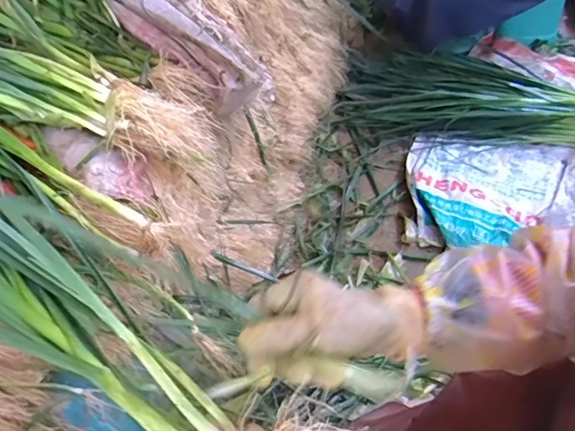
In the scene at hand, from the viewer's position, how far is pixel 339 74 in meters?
1.302

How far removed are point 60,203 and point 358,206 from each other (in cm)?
75.4

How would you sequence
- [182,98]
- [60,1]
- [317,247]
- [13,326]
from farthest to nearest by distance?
[317,247] > [60,1] > [182,98] > [13,326]

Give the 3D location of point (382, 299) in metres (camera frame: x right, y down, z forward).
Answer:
(0.078, 0.068, 0.378)

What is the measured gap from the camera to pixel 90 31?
75.2 cm

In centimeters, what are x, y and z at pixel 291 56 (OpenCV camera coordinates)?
(1.2, -39.2, 116.4)

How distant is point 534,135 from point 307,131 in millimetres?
612

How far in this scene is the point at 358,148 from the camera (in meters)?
1.291

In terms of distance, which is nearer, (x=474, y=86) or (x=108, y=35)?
(x=108, y=35)

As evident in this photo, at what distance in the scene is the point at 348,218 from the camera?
1142 millimetres

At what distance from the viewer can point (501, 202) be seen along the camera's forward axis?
1114mm

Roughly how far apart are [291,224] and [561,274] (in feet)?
2.565

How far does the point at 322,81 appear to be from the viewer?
1.239 meters

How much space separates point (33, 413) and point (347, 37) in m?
1.269

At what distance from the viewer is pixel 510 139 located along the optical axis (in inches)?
47.98

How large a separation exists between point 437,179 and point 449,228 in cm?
15.2

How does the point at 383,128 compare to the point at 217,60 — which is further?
the point at 383,128

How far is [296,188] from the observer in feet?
3.877

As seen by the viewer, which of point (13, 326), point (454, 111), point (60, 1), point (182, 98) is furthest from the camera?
point (454, 111)

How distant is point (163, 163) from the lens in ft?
2.207

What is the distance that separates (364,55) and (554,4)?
619 millimetres

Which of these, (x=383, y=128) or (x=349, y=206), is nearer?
(x=349, y=206)

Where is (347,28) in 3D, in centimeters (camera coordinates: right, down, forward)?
(18.5, -57.1, 142.9)
